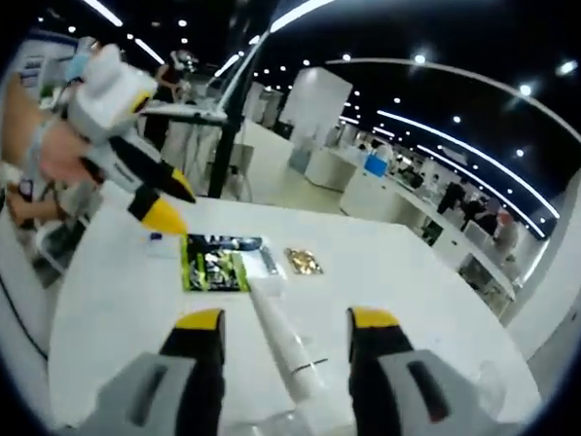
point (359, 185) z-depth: 105.3 in.
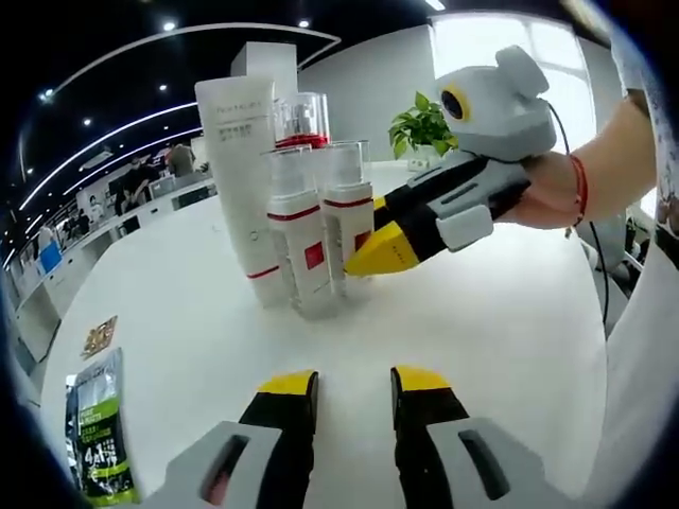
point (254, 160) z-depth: 5.1 in.
